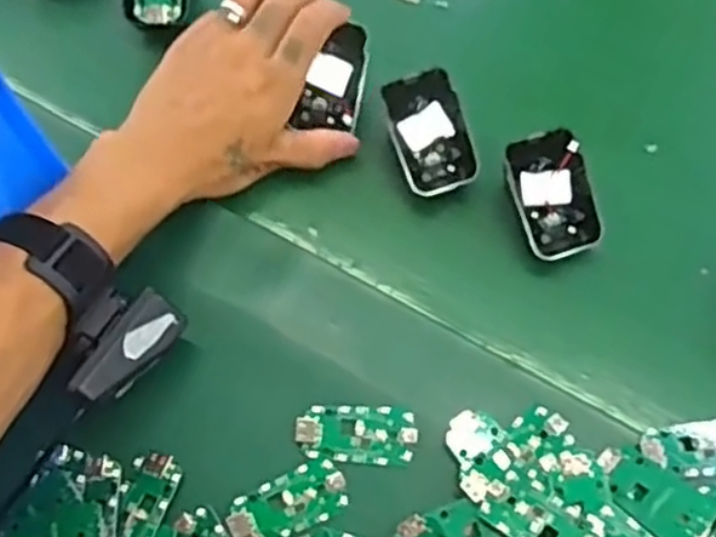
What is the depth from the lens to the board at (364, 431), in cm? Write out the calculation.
Edges: (294, 434), (418, 436)
Actual span parallel to the image plane ≈ 6.7 cm
Span in the image = √((418 − 294)² + (436 − 434)²) = 124 px
Focal length ≈ 830 px
Depth = focal length × actual span / span in the image = 830 × 6.7 / 124 = 44.8 cm
